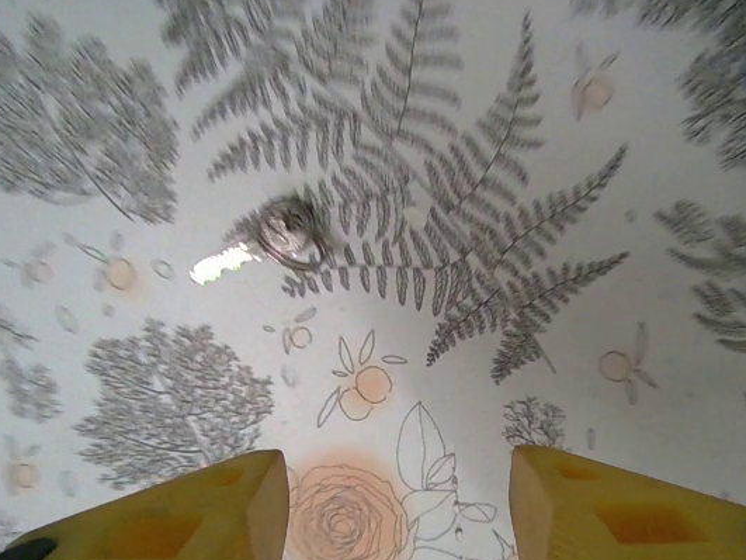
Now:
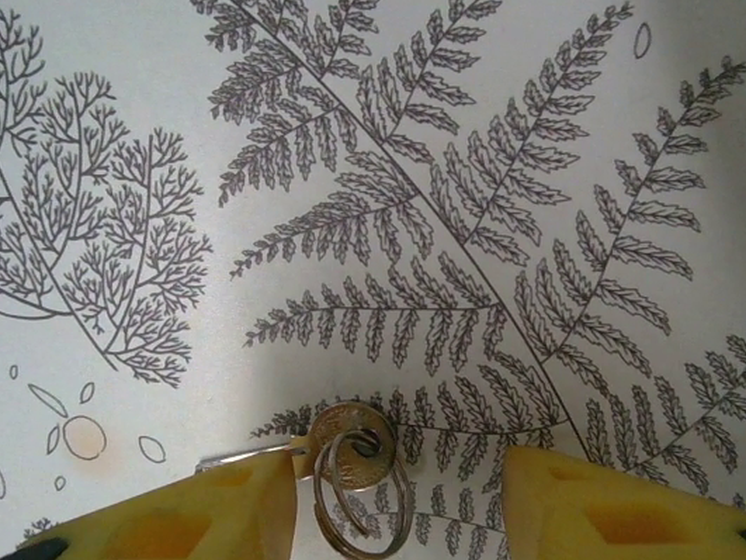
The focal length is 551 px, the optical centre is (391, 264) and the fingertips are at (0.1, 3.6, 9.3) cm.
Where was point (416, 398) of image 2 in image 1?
[319, 187]
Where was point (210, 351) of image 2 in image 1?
[190, 192]
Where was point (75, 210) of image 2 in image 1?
[94, 124]
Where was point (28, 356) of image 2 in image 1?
[77, 227]
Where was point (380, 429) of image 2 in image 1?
[301, 213]
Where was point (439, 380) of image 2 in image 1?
[330, 172]
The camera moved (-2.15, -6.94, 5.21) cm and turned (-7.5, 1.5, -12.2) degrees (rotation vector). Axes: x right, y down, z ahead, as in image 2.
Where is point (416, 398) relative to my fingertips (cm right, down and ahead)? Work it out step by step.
Match in image 1: (319, 187)
Lens distortion: small
Corrected for the turn = (319, 187) rotated by (7.5, -1.5, 12.2) degrees = (328, 96)
Disparity in y = 96 - 398 = -302 px
Pixels from centre = 96 - 264 = -168 px
Depth = (focal length * move down - pixels from centre * move ahead) / disparity = (551 * (-6.94) - (-168) * 5.21) / (-302) = (-3823.94 - (-875.28)) / (-302) = -2948.66 / (-302) = 9.8 cm
Right of the camera = (x - centre x) * depth / focal length = (416 - 391) * 9.8 / 551 = 0.4 cm
Down from the camera = (y - centre y) * depth / focal length = (398 - 264) * 9.8 / 551 = 2.4 cm
From the fingertips = (right, down, depth) - fingertips = (0.4, 2.4, 9.8) - (0.1, 3.6, 9.3) = (0.3, -1.2, 0.5) cm
Between the fingers? maybe
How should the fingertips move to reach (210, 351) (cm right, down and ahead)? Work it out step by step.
Match in image 1: (190, 192)
Lens distortion: small
Corrected for the turn = (190, 192) rotated by (7.5, -1.5, 12.2) degrees = (195, 72)
Disparity in y = 72 - 351 = -279 px
Pixels from centre = 72 - 264 = -192 px
Depth = (focal length * move down - pixels from centre * move ahead) / disparity = (551 * (-6.94) - (-192) * 5.21) / (-279) = (-3823.94 - (-1000.32)) / (-279) = -2823.62 / (-279) = 10.1 cm
Right of the camera = (x - centre x) * depth / focal length = (210 - 391) * 10.1 / 551 = -3.3 cm
Down from the camera = (y - centre y) * depth / focal length = (351 - 264) * 10.1 / 551 = 1.6 cm
From the fingertips = (right, down, depth) - fingertips = (-3.3, 1.6, 10.1) - (0.1, 3.6, 9.3) = (-3.4, -2.0, 0.8) cm
Between the fingers? no
